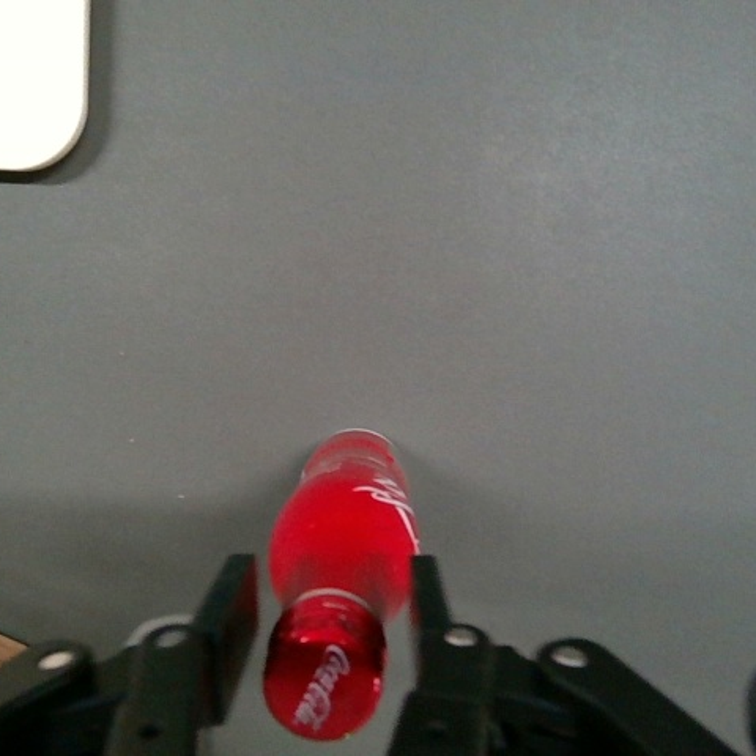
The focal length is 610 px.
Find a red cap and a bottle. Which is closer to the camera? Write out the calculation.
Red cap: at (328, 641), depth: about 13.2 cm
Bottle: at (345, 531), depth: about 18.3 cm
Comparison: 13.2 < 18.3
Closer: red cap
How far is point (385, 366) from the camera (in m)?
0.310
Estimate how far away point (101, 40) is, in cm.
29.6
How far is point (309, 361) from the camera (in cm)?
31.0
